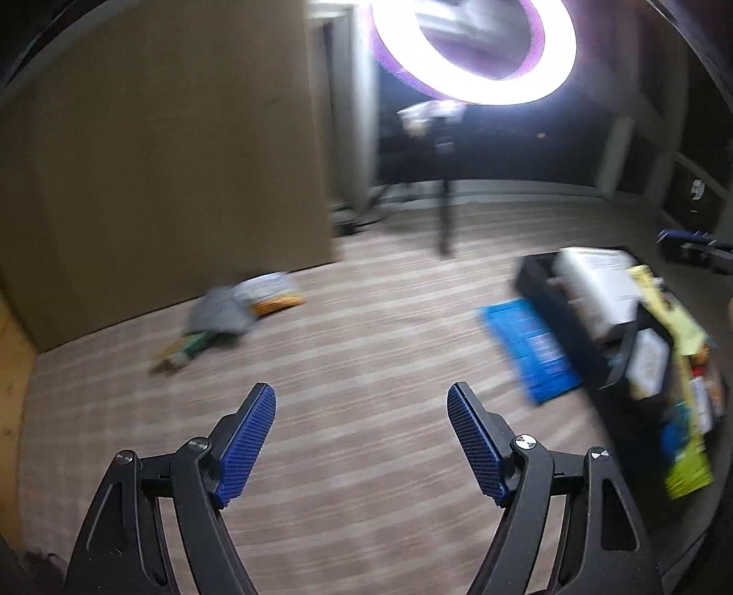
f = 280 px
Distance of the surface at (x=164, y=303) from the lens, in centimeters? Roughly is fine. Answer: 29
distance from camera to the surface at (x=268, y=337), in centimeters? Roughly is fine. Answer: 27
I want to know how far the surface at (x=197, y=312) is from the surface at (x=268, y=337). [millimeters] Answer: 89
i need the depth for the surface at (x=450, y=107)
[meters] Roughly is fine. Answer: 0.27
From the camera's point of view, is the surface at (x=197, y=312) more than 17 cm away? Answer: yep
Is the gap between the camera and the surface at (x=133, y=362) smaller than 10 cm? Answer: nope
